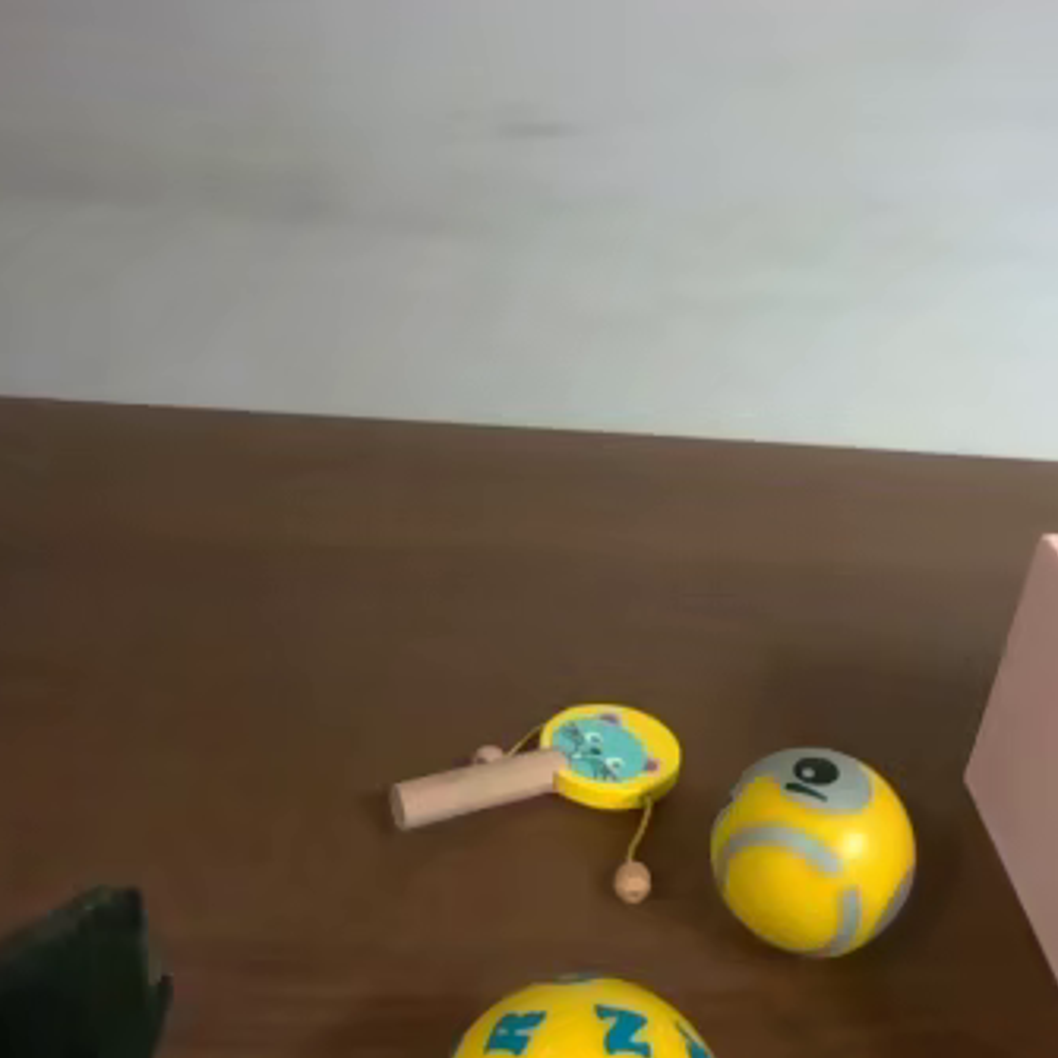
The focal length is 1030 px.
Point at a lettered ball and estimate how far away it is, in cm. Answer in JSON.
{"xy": [813, 838], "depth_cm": 27.3}
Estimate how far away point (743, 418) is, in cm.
62.0
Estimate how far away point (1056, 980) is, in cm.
30.1
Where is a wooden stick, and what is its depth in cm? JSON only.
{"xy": [446, 794], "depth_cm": 32.6}
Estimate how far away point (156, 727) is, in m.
0.359
